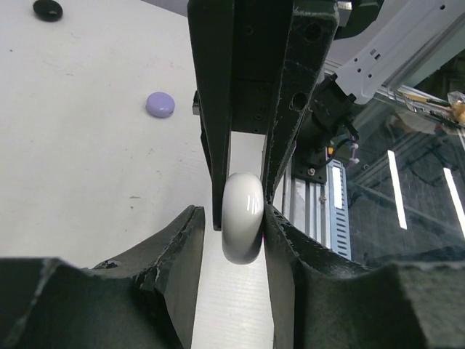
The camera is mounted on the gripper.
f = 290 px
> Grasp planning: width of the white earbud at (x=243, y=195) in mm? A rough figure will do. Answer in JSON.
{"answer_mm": 19}
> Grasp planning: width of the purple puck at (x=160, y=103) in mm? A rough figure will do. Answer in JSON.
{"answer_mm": 49}
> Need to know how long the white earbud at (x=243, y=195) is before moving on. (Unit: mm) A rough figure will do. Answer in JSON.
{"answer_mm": 46}
